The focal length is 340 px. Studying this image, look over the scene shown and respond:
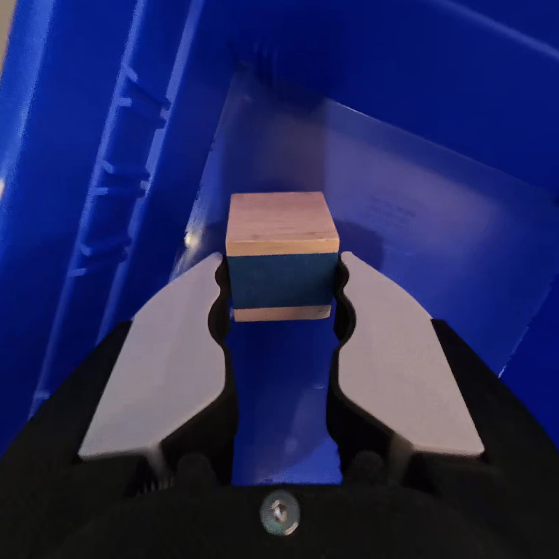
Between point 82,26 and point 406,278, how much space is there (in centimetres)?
15.4

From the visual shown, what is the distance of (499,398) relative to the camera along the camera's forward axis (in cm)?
7.1

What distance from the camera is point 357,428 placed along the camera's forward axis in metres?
0.07

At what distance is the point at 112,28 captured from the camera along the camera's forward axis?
0.07 m

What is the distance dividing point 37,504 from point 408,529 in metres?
0.06

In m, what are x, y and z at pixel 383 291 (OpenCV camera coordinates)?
(0.033, 0.004, 0.105)

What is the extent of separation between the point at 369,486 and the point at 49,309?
8.7cm

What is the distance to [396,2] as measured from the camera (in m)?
0.09

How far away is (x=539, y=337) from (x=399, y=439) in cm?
14.9

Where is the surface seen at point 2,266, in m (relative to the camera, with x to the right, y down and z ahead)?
(-0.057, -0.003, 0.072)

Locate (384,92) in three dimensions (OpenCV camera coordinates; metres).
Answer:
(0.041, -0.072, 0.129)

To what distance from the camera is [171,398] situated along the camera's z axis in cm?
7.3

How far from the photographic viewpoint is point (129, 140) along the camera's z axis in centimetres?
9.6

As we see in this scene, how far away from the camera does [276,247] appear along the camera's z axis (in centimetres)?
11.5

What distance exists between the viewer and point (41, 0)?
5.9 cm

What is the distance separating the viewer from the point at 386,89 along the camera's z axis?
127 millimetres
